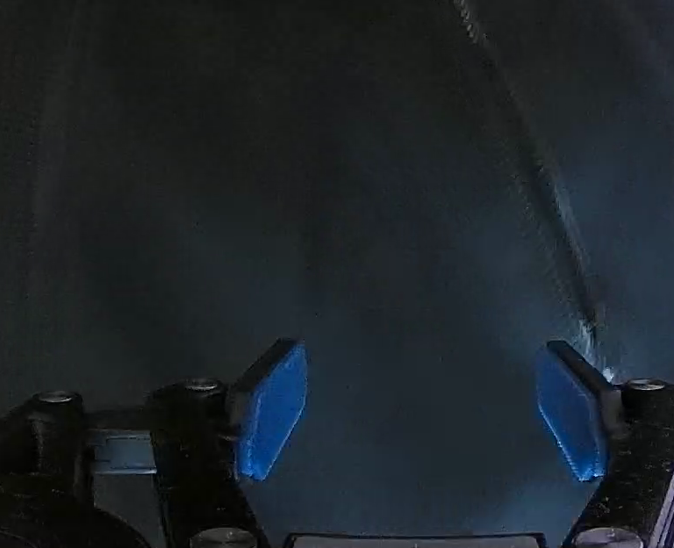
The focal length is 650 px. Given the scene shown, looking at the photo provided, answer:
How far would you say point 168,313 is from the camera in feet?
0.620

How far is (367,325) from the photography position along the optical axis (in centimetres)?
18.2

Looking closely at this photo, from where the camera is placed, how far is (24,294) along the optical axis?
195 mm

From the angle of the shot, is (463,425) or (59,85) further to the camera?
(59,85)

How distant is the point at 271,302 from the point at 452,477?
0.228 ft

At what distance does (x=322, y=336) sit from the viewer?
182mm

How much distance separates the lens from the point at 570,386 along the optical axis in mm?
107

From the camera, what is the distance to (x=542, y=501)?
0.163 metres

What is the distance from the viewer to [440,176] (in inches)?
7.53

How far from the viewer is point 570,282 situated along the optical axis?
0.178 meters

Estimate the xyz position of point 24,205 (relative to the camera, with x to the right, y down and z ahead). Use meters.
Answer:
(-0.107, -0.020, 0.204)

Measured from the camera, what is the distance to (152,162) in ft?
0.666

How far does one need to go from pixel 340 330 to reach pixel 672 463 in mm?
119

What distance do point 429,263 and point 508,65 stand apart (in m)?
0.071

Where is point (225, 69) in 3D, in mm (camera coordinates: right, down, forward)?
(-38, -67, 209)

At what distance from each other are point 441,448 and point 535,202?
0.250ft

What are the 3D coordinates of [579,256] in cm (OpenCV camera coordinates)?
(6.9, -0.4, 18.0)

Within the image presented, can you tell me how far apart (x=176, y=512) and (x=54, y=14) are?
0.219 m

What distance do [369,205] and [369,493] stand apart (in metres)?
0.082
